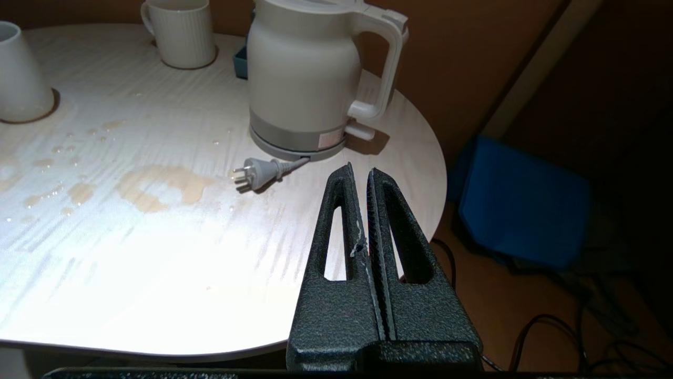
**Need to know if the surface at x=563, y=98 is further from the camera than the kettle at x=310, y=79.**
Yes

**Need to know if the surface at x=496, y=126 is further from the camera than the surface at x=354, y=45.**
Yes

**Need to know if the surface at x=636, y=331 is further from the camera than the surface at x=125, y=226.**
Yes

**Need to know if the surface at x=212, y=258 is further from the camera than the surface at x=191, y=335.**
Yes

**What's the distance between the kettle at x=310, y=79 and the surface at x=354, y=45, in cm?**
I'd say 6.0 cm.

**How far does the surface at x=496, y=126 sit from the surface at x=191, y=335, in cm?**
Best guess: 79.6 cm.

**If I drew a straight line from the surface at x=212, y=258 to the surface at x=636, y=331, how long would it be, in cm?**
Roughly 81.7 cm in a straight line.

